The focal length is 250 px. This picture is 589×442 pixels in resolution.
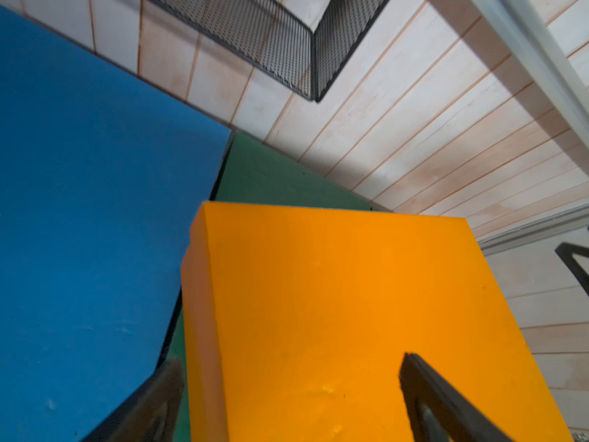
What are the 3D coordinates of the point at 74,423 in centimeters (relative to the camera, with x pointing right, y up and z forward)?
(-14.8, -12.8, 16.3)

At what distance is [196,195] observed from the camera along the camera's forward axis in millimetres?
272

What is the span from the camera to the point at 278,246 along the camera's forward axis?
0.522 ft

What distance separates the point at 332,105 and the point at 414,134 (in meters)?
0.16

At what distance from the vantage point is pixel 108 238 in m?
0.21

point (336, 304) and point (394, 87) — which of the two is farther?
point (394, 87)

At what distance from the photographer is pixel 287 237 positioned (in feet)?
0.54

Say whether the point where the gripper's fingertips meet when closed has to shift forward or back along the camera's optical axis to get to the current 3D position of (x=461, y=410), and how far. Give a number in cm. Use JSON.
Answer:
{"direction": "back", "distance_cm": 3.0}

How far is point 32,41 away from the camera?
24.4cm

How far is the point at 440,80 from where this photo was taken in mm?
358

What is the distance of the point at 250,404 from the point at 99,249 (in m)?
0.18

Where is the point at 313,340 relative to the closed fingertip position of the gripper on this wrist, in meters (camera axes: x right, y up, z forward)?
(0.011, -0.014, 0.051)

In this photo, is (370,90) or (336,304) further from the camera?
(370,90)

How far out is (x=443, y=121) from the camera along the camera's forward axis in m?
0.41

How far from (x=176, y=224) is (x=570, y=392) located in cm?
84.3

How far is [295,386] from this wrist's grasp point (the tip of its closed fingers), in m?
0.05

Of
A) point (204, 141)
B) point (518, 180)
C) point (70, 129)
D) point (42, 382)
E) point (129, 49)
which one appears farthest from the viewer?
point (518, 180)

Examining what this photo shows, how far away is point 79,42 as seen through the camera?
32.1cm

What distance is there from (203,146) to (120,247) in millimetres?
141

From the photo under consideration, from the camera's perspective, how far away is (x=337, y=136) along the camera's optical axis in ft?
1.45

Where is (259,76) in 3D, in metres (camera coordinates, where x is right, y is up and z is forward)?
(-0.050, 0.191, 0.354)

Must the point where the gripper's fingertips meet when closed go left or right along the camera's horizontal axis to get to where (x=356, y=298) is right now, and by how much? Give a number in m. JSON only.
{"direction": "right", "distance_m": 0.044}

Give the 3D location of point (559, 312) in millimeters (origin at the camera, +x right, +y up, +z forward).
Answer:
(616, -199, 572)

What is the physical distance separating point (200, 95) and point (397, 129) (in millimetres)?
325

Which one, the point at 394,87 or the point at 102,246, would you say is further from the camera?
the point at 394,87

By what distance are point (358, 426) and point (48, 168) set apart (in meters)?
0.30

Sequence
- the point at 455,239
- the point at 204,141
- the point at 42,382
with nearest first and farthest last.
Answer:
the point at 42,382 → the point at 455,239 → the point at 204,141
